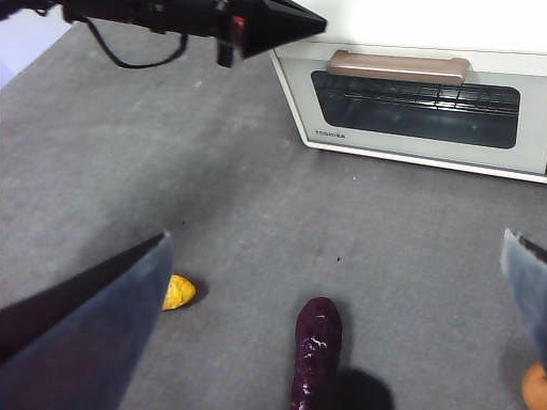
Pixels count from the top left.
Q1. Lateral offset, tool tip to the eggplant at pixel (315, 346), in cm?
A1. 2.6 centimeters left to line up with the eggplant at pixel (315, 346).

Q2. Given the wrist camera frame, should the end effector be moved up or down to point directly at the eggplant at pixel (315, 346)?
A2. Direction: down.

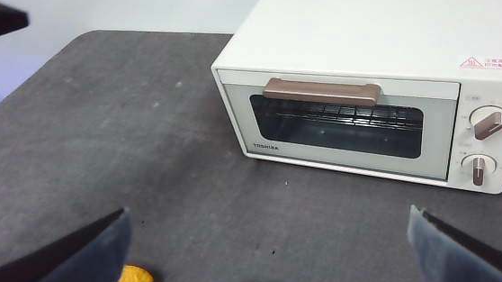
Q3. Lateral offset, tool tip to the oven, in cm?
A3. 11.3 centimeters right to line up with the oven.

